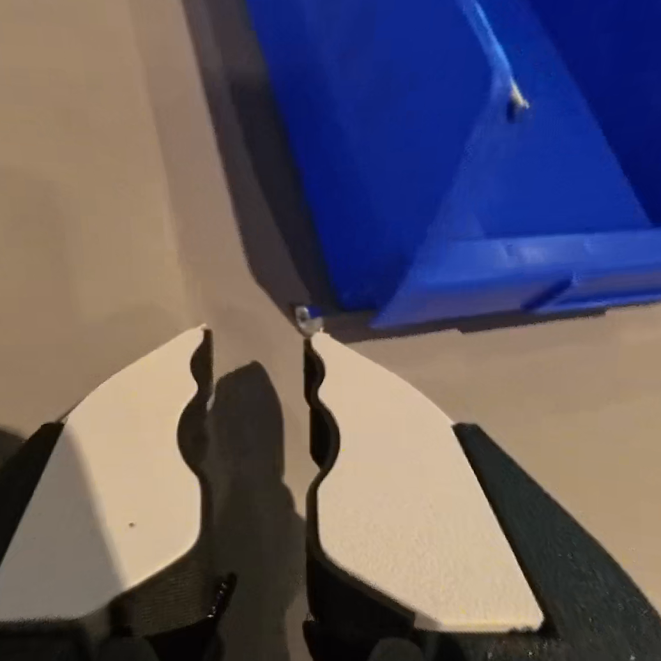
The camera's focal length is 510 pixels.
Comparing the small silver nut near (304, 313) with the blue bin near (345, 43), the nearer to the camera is the blue bin.
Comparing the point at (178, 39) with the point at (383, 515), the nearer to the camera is the point at (383, 515).
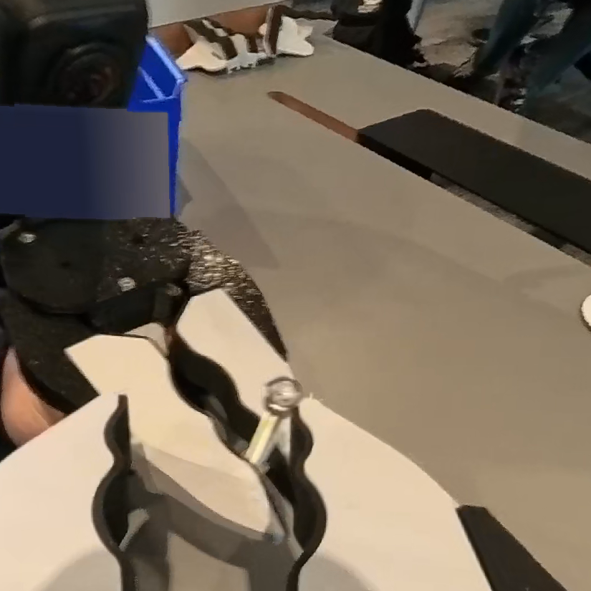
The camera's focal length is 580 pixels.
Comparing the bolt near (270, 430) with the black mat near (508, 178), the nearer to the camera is the bolt.
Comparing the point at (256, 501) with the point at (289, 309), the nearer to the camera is the point at (256, 501).
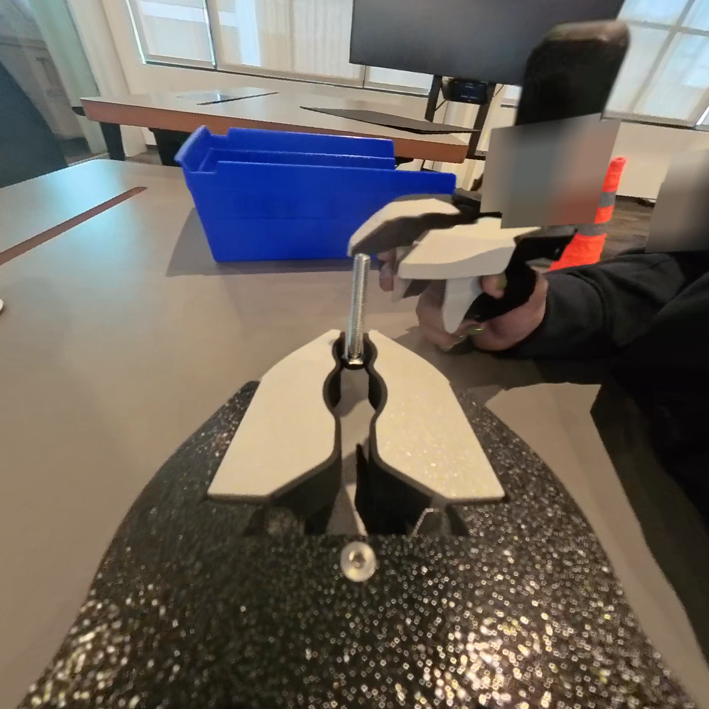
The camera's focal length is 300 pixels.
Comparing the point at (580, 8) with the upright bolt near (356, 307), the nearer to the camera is the upright bolt near (356, 307).
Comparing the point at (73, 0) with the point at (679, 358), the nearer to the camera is the point at (679, 358).
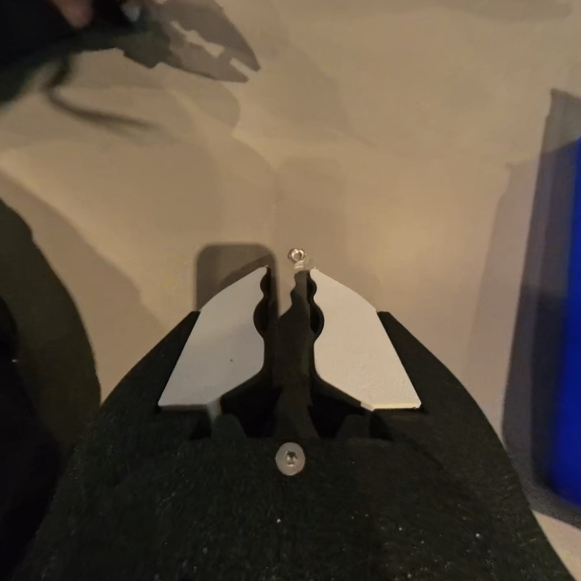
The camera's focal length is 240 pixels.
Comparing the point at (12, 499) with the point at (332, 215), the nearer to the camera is the point at (12, 499).
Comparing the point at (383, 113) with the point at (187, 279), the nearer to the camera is the point at (187, 279).
